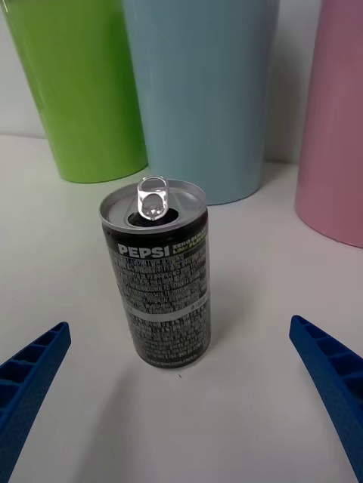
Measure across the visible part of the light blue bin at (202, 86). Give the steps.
Actual span ≈ 13.7 cm
Edge pixels: (139, 102), (266, 102)
Apparent span = 266 - 139 = 127 px
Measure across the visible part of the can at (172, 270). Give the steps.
Actual span ≈ 4.8 cm
Edge pixels: (116, 279), (208, 265)
Apparent span = √((208 - 116)² + (279 - 265)²) = 93 px
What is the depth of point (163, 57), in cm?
27.4
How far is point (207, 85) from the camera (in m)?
0.279
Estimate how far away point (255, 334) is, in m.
0.198
